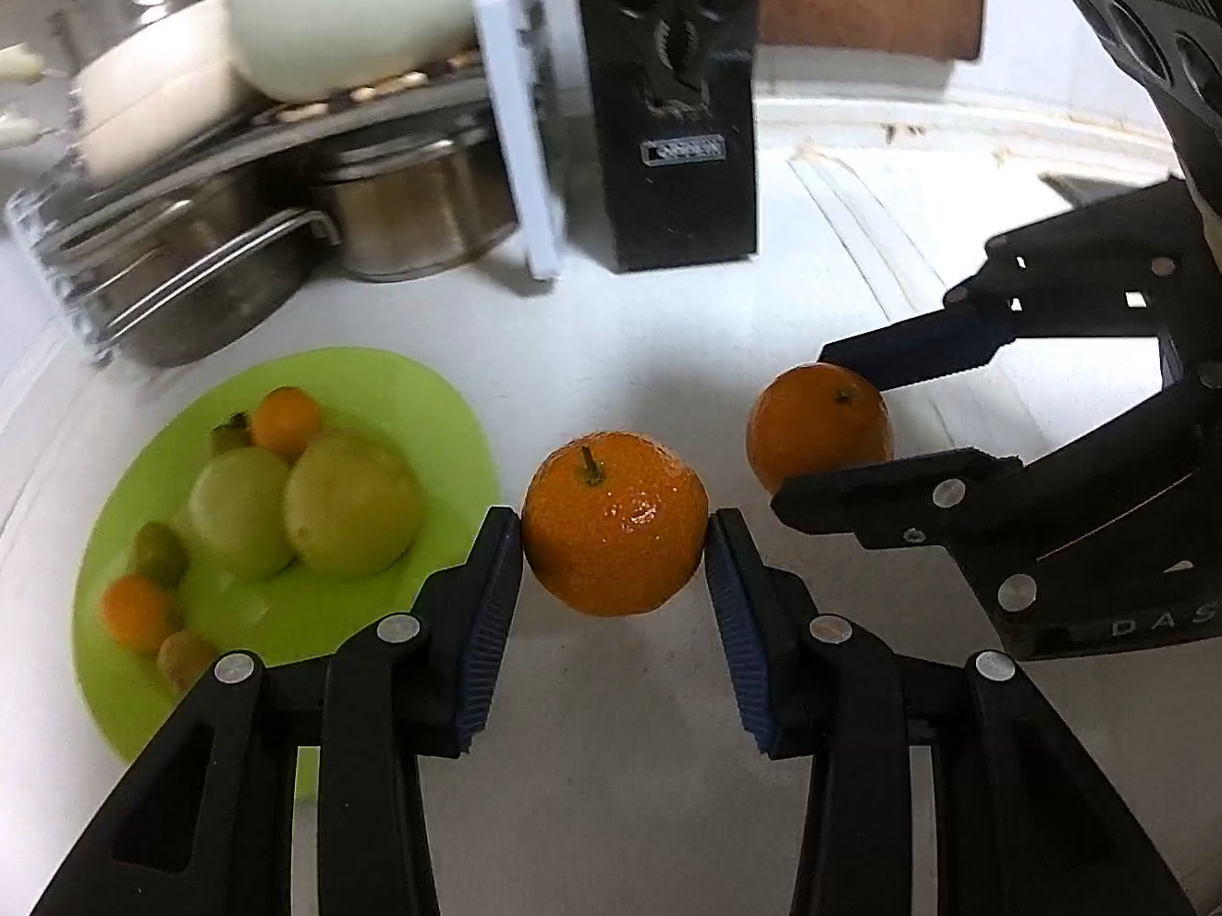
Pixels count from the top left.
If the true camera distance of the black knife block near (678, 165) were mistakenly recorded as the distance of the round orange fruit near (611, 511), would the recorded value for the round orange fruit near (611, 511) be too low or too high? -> Too high
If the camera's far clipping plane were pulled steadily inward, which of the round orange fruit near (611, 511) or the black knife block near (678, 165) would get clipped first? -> The black knife block
